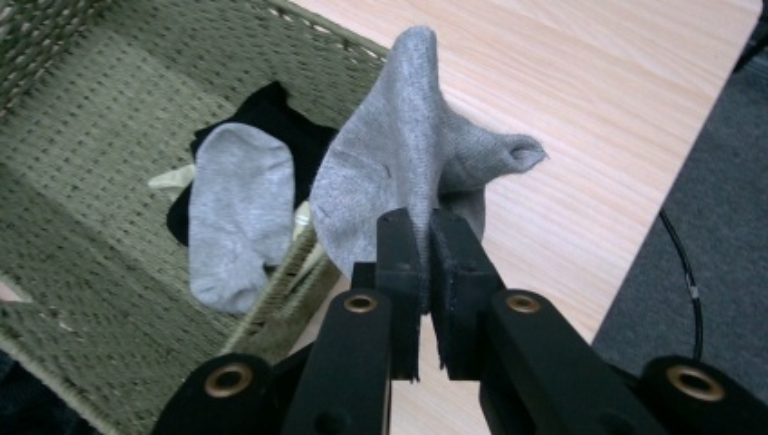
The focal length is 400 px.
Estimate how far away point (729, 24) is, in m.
0.349
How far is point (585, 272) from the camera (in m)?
0.309
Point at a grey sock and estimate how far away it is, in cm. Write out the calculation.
Location: (241, 203)
Edges: (240, 124), (240, 312)
Span in pixels = 312 − 124 = 188 px
Physical span ≈ 14.5 cm
Distance from the camera = focal length × physical span / span in pixels = 400 × 14.5 / 188 = 30.9 cm
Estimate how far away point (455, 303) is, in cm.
7.7
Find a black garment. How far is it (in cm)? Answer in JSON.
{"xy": [265, 113], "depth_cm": 32.7}
